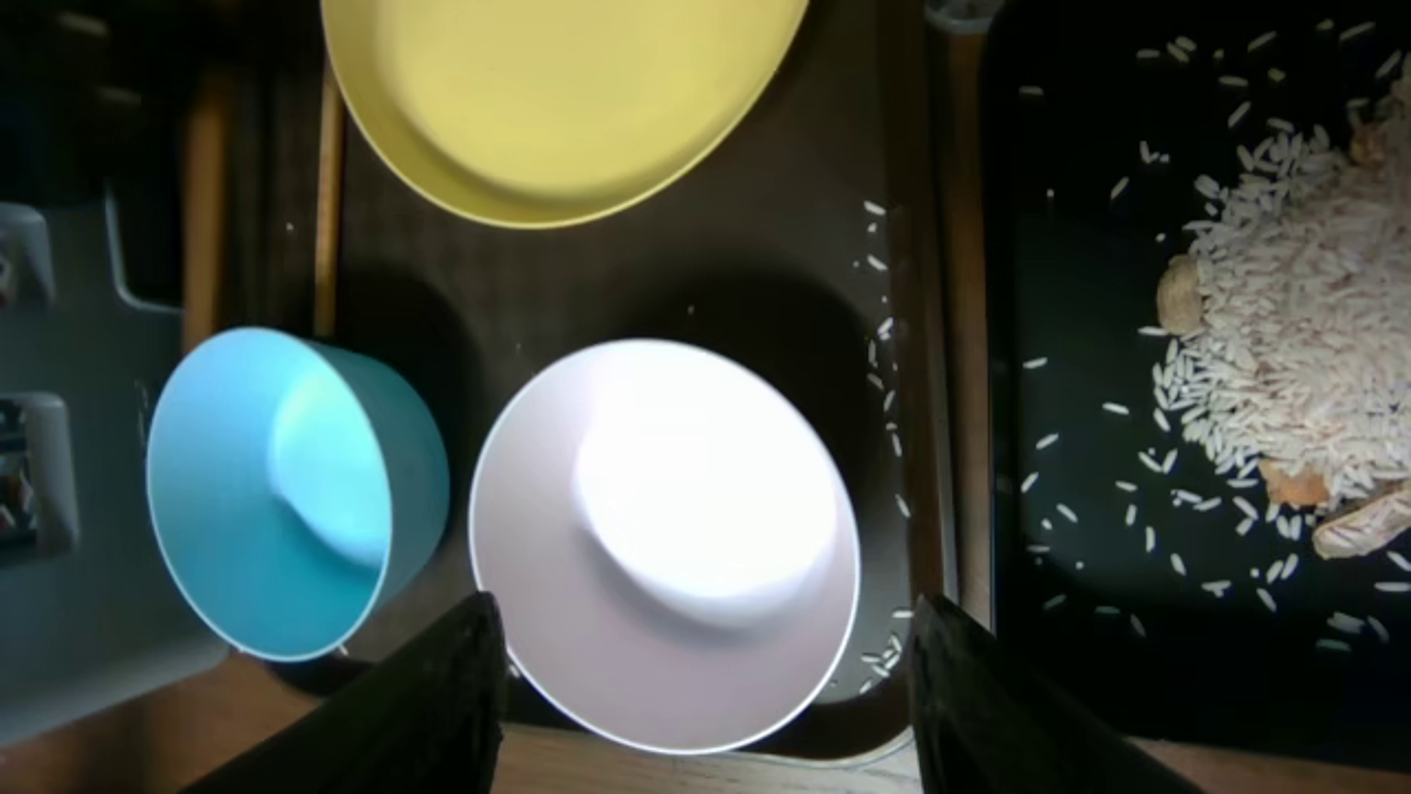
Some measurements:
* **breadth of the light blue bowl:** 4.6 inches
* **the yellow plate depth value:** 10.0 inches
* **camera-to-light blue bowl distance:** 11.9 inches
* **line length the light blue bowl at (296, 453) to the yellow plate at (536, 106):** 7.0 inches
